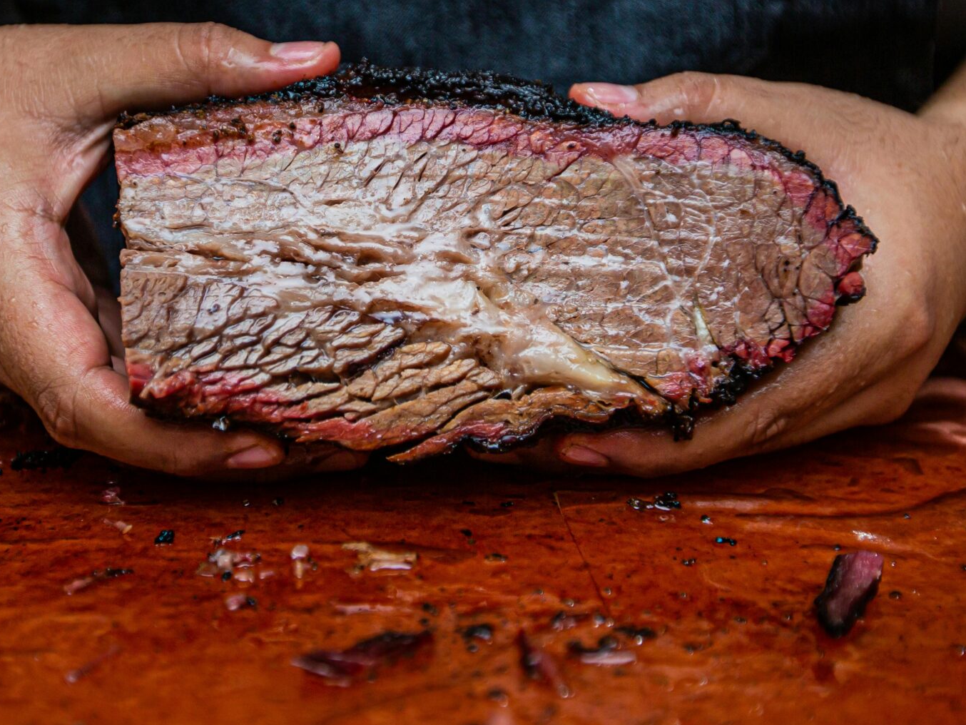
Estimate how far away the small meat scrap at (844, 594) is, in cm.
41.7
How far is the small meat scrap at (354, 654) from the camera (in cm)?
39.7
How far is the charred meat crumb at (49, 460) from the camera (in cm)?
48.7
